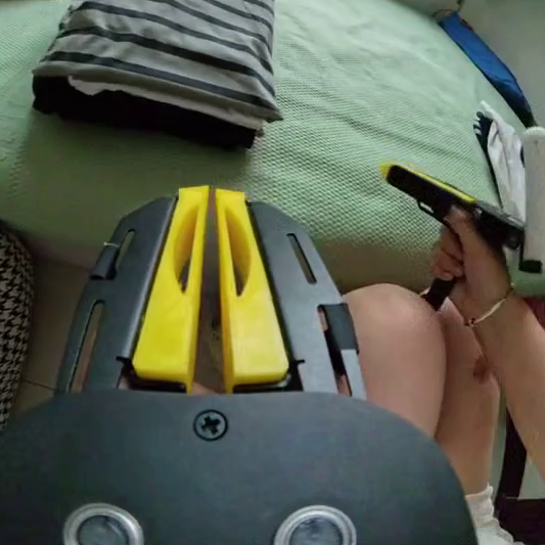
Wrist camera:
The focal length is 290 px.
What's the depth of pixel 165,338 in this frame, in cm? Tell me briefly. Pixel 165,338 has a depth from the camera of 7.0 cm.
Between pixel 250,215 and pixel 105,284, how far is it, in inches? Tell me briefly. From pixel 105,284 to pixel 250,215 it is 2.3 in.
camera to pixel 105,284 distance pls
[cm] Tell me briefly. Pixel 105,284 lies at roughly 7.4 cm from the camera.
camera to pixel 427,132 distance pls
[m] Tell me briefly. Looking through the camera, pixel 427,132 is about 0.473 m away.
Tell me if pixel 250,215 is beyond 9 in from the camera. No
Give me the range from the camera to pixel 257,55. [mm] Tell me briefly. From the viewpoint of this photo, pixel 257,55 is 261 mm away.
